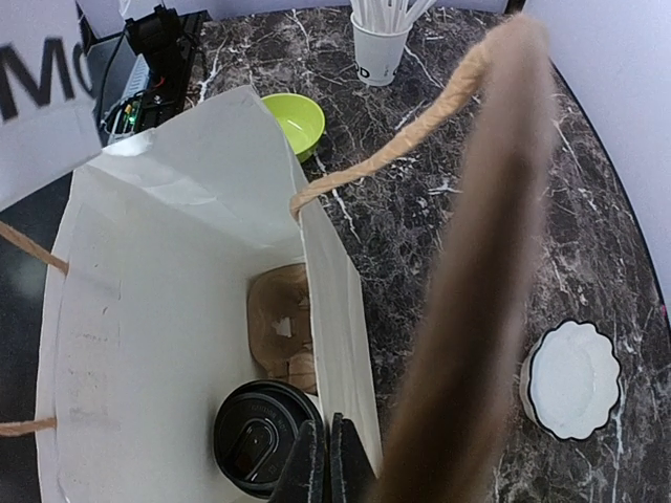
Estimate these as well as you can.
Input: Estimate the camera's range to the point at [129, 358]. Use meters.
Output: 0.175 m
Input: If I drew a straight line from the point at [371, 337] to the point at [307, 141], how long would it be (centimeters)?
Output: 26.0 cm
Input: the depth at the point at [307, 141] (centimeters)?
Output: 45.6 cm
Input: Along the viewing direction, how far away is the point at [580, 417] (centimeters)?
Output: 32.2 cm
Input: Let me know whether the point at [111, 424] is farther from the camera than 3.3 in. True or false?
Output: true
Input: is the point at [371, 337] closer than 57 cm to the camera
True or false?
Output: true
